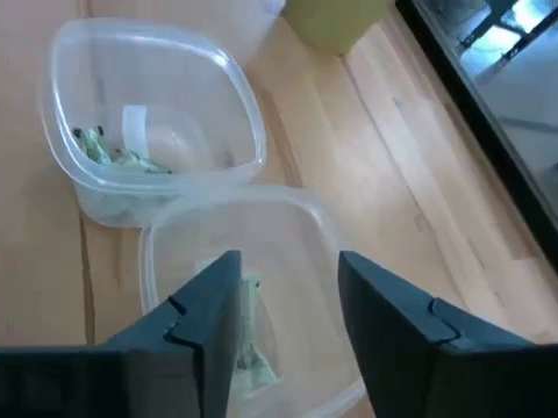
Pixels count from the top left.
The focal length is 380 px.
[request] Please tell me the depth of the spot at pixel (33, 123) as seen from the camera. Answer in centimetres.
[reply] Depth: 18.1 centimetres.
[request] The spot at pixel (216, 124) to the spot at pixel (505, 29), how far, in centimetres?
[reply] Approximately 353.9 centimetres.
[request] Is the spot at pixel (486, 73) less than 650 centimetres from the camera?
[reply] yes
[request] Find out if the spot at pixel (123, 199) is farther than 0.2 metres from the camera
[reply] no
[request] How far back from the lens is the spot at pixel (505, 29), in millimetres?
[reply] Roughly 2959 millimetres from the viewpoint.
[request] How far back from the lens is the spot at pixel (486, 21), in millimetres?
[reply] Its depth is about 2737 millimetres.
